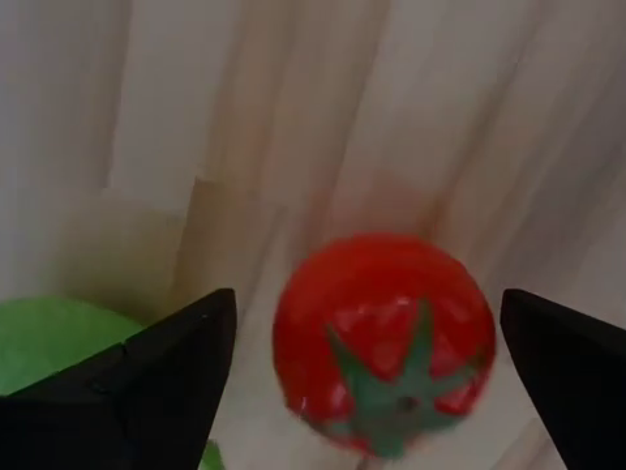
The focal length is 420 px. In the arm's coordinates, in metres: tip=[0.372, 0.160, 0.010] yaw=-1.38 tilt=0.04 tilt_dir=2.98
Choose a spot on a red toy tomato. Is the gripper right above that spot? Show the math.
Red toy tomato: at (382, 340)
Going straight down, the gripper lands at: (371, 312)
Gap right in the image ≈ 0.000 m
Gap up in the image ≈ 0.007 m, ignoring height (the point only appears below the landing spot because of the viewpoint)
Image right, in the arm's axes = (cos(yaw), sin(yaw)) = (cos(-1.38), sin(-1.38)) = (0.190, -0.982)
Image up, in the arm's axes = (-sin(yaw), cos(yaw)) = (0.982, 0.190)
Move = gap right × image right + gap up × image up = 0.000 × (0.190, -0.982) + 0.007 × (0.982, 0.190) = (0.007, 0.001) m
Goal = tip + move = (0.372, 0.160) + (0.007, 0.001) = (0.379, 0.161) m
Length of the move = √(0.007² + 0.001²) = 0.007 m
Lined up (within 0.02 m)? 0.007 < 0.02, so yes
